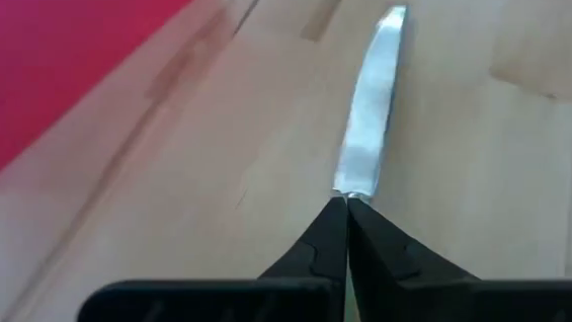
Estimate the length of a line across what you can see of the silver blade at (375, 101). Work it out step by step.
Real span ≈ 1.8 cm
Edge pixels: (352, 97), (391, 105)
Apparent span = √((391 - 352)² + (105 - 97)²) = 40 px
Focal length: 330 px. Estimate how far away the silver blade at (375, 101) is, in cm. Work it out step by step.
Depth = focal length · real span / apparent span = 330 · 1.8 / 40 = 14.8 cm
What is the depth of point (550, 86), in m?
0.164
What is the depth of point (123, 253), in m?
0.127
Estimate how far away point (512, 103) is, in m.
0.159
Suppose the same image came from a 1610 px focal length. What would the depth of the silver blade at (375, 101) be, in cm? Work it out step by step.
Depth = focal length · real span / apparent span = 1610 · 1.8 / 40 = 72.5 cm
